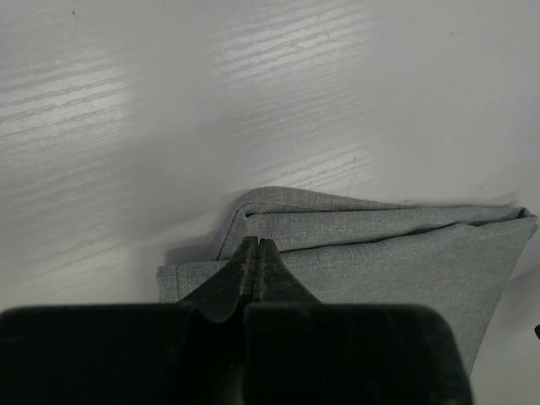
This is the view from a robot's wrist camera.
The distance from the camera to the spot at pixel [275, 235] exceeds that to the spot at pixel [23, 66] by 54 millimetres.
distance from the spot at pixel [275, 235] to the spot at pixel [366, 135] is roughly 76 millimetres
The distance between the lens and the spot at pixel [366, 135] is 185 millimetres.
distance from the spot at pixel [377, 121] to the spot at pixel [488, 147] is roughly 90 millimetres
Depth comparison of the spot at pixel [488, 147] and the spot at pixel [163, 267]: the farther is the spot at pixel [488, 147].
